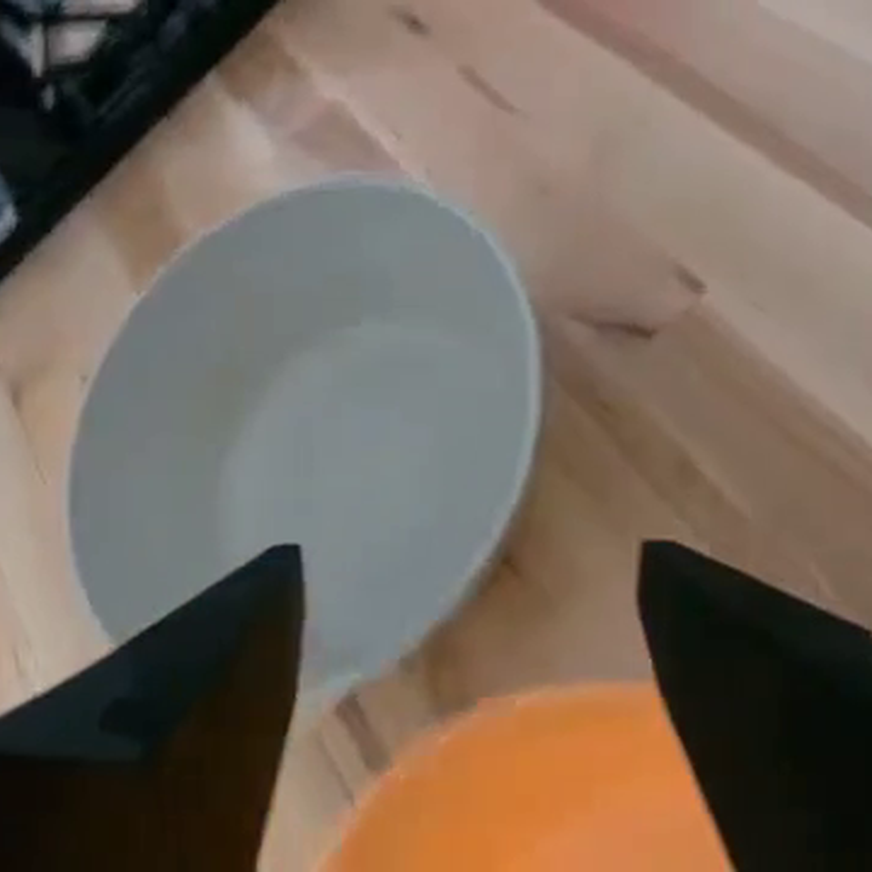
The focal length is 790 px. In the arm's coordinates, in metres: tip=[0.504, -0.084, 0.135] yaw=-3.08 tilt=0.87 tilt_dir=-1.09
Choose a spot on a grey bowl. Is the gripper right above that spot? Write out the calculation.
Grey bowl: pixel (306, 437)
Going straight down, the gripper lands at: (661, 690)
Gap right in the picture: about -0.122 m
Gap up in the picture: about 0.104 m
Picture right, in the arm's axes = (cos(yaw), sin(yaw)) = (cos(-3.08), sin(-3.08)) = (-0.998, -0.062)
Picture up, in the arm's axes = (-sin(yaw), cos(yaw)) = (0.062, -0.998)
Move = gap right * picture right + gap up * picture up = -0.122 * (-0.998, -0.062) + 0.104 * (0.062, -0.998) = (0.128, -0.096) m
Target = tip + move = (0.504, -0.084) + (0.128, -0.096) = (0.632, -0.180) m
Distance to move = sqrt(0.128^2 + (-0.096)^2) = 0.160 m
Lined up (within 0.02 m)? 0.160 >= 0.02, so no
